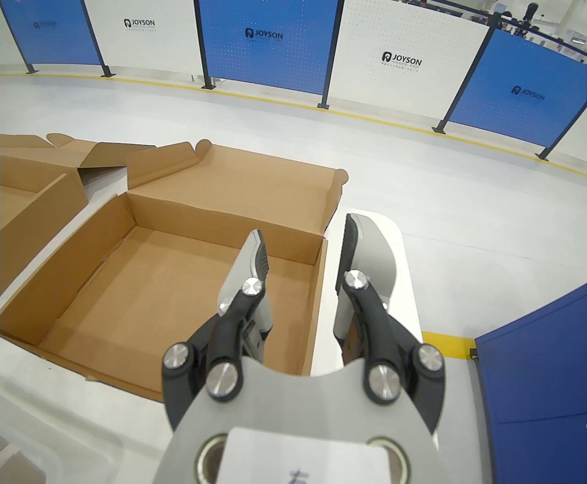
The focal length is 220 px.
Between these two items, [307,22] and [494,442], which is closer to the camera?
[494,442]

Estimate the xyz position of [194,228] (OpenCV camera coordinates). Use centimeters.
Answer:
(-16.9, -0.4, 33.8)

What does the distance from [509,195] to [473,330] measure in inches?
66.64

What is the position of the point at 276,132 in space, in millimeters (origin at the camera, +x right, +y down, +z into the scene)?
(-264, -1039, 2296)

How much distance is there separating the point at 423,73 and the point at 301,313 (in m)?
3.16

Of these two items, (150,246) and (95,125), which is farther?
(95,125)

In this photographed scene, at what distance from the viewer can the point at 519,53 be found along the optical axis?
205.0 centimetres

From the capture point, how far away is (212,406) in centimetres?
5.3

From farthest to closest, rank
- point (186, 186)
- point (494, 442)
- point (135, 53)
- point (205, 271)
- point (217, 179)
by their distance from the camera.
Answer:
1. point (135, 53)
2. point (494, 442)
3. point (217, 179)
4. point (186, 186)
5. point (205, 271)

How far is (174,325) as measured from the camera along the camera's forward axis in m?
0.26

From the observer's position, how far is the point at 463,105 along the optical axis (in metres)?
2.58

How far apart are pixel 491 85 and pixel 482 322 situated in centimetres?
270.0

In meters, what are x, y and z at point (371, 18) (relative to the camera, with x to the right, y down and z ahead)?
(0.688, -2.170, 2.132)

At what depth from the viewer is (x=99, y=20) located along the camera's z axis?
242.8cm

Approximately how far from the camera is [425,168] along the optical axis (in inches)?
85.13

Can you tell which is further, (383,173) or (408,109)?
(408,109)

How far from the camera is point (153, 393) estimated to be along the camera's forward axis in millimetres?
197

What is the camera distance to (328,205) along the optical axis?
398 millimetres

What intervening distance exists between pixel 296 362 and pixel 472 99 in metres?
3.44

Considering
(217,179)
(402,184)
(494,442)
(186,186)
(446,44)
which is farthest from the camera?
(446,44)

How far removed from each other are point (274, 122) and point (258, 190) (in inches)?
93.31

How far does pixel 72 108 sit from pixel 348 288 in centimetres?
356.6

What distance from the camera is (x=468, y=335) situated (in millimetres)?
1052
